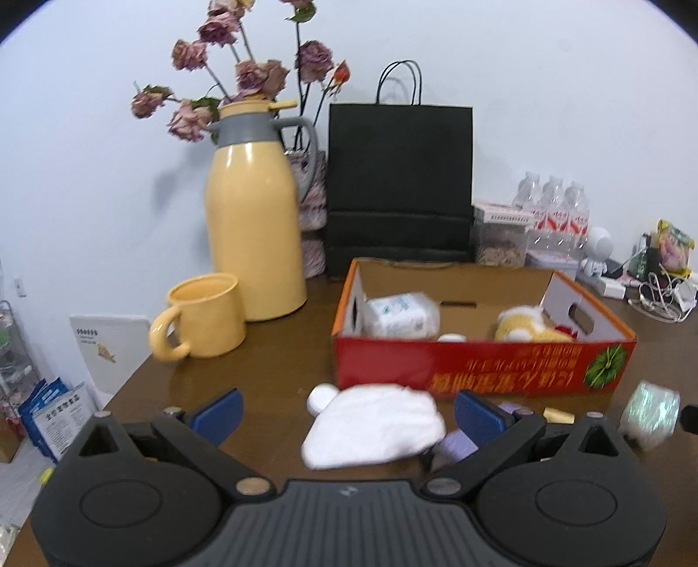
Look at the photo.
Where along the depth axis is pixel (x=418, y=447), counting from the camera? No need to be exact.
Close to 23 centimeters.

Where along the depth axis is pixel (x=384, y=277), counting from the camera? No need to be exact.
Close to 47 centimeters.

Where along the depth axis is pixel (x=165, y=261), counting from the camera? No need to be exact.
Close to 72 centimeters.

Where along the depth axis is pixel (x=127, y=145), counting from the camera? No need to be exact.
Close to 59 centimeters.

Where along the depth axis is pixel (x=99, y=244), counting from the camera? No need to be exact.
Close to 71 centimeters.

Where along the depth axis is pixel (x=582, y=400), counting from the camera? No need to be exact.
Close to 27 centimeters.

